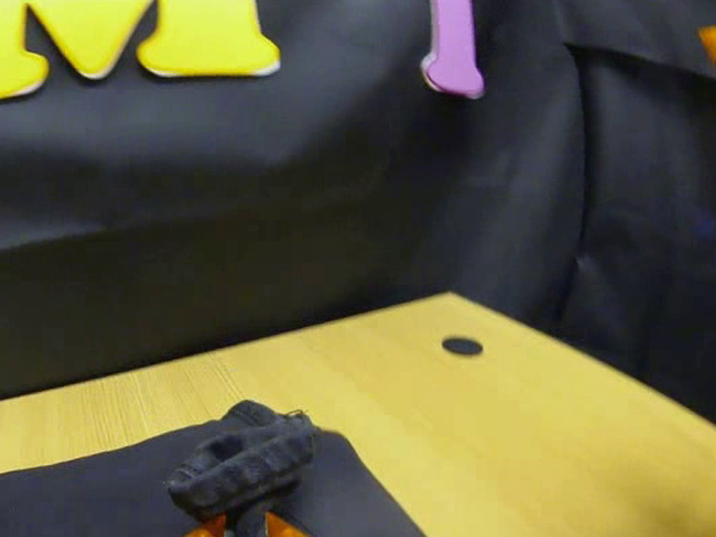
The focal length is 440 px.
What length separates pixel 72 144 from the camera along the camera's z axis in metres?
0.326

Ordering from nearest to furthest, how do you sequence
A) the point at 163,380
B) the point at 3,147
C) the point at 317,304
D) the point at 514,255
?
the point at 3,147 → the point at 163,380 → the point at 317,304 → the point at 514,255

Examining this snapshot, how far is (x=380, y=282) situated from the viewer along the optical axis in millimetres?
605

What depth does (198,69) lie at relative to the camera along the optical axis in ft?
1.245

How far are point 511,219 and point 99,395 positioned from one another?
661mm

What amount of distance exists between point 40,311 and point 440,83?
0.586 m

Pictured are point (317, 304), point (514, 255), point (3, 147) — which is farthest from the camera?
point (514, 255)

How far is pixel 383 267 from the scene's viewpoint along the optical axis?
60.1 centimetres

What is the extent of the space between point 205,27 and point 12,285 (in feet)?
1.177

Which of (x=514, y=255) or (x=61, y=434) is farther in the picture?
(x=514, y=255)

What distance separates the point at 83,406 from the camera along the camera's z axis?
33.4 cm

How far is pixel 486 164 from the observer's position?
0.641 metres

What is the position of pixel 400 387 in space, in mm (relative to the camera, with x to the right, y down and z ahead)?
(43, 123, 390)

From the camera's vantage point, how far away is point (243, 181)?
44.0 cm

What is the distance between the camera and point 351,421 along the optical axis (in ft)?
1.103

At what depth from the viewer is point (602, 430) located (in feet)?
1.086

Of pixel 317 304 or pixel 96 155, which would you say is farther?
pixel 317 304

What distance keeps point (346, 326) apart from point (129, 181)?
31.1cm

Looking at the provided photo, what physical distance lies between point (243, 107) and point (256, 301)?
0.829ft

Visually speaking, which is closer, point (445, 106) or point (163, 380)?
point (163, 380)

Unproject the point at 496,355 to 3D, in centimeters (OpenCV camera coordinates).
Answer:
(15.8, 10.2, 45.8)

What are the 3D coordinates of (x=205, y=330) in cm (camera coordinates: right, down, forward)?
(-17.4, 7.8, 46.9)

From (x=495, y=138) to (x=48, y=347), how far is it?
2.258ft
